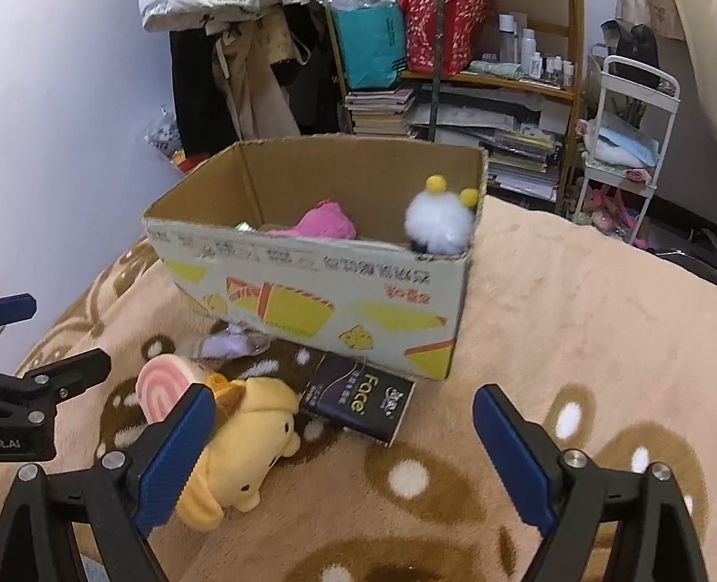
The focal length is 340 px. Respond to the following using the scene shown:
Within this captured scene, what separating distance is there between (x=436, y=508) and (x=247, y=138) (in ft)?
3.678

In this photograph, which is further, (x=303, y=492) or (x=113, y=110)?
(x=113, y=110)

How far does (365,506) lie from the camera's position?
18.9 cm

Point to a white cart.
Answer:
(631, 124)

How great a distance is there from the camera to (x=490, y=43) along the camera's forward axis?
0.738 m

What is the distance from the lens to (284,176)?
0.326 m

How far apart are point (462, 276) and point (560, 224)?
269mm

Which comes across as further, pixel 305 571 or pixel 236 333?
pixel 236 333

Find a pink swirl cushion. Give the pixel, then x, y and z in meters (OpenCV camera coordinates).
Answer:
[159,389], at (-0.138, 0.069, 0.205)

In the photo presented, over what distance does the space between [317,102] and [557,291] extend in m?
1.042

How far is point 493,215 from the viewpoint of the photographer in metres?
0.355

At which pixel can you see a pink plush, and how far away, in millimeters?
(324,219), 299 millimeters

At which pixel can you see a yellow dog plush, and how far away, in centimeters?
[240, 442], 17.1 centimeters

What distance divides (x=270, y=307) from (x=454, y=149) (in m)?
0.185

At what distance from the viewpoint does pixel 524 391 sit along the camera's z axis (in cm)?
22.3

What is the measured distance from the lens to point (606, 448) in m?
0.178

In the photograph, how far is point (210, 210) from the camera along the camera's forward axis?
302 mm

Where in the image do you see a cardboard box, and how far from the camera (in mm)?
(313, 297), 210 mm

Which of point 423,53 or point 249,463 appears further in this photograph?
point 423,53

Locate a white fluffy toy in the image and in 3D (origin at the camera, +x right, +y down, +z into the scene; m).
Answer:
(439, 221), at (0.064, -0.055, 0.264)

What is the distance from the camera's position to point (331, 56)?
948 mm

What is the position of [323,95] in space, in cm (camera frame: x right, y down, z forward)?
(-11.3, -65.8, 102.1)

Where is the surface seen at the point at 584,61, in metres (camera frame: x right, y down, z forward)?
(0.549, -0.547, 0.553)
